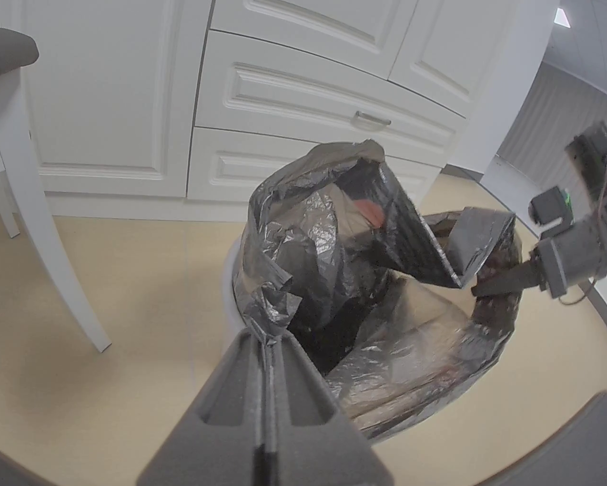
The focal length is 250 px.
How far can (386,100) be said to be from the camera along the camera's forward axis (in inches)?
20.23

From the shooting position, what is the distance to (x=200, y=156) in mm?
459

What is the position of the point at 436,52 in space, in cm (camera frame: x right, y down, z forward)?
(34.5, -43.9, 46.1)

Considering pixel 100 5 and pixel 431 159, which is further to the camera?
pixel 431 159

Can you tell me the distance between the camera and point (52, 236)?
15.6 centimetres

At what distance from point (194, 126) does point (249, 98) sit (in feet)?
0.395

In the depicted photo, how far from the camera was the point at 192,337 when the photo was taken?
0.406 meters

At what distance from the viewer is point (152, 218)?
0.536 metres

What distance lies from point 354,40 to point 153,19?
372mm

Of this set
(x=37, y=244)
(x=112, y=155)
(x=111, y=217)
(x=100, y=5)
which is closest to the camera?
(x=37, y=244)

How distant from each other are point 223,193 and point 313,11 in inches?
16.86

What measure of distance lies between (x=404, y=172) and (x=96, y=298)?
0.854 m

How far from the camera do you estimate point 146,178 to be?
445 mm

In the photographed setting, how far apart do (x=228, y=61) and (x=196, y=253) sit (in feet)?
1.336

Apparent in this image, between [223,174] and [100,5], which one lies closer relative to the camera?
[100,5]

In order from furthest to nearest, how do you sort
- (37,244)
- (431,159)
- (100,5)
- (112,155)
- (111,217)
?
1. (431,159)
2. (111,217)
3. (112,155)
4. (100,5)
5. (37,244)

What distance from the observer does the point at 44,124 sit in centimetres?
26.7

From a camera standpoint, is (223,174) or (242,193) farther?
(242,193)

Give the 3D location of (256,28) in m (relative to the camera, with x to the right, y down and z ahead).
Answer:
(-0.068, -0.358, 0.314)

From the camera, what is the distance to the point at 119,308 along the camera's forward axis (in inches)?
14.86

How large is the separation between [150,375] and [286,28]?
631 mm

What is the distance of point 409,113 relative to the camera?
0.565m

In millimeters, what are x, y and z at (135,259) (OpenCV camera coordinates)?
(-355, 45, 455)
